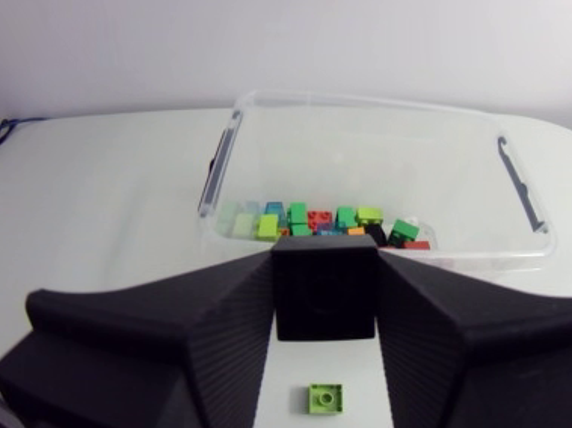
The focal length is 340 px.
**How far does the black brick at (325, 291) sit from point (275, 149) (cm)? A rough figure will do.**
29 cm.

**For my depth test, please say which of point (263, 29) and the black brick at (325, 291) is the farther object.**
Point (263, 29).

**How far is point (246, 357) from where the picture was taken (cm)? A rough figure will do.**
7 cm.

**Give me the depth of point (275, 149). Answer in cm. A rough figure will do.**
37 cm.

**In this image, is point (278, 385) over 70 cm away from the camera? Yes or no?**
No.

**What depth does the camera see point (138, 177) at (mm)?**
492 mm.

